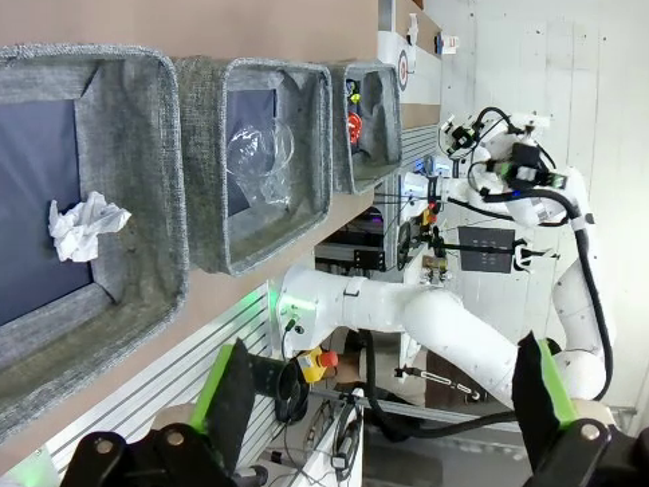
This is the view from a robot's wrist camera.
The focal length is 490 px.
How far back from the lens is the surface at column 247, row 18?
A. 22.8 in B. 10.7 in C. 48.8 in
A
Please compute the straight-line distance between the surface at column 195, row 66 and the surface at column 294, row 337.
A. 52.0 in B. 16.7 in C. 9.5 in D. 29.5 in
D
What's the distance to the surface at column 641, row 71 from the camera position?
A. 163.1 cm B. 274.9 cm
B
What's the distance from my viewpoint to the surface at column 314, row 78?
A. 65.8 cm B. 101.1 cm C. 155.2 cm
A
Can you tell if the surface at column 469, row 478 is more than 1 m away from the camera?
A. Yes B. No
A
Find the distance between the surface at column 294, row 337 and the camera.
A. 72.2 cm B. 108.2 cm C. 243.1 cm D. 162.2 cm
B
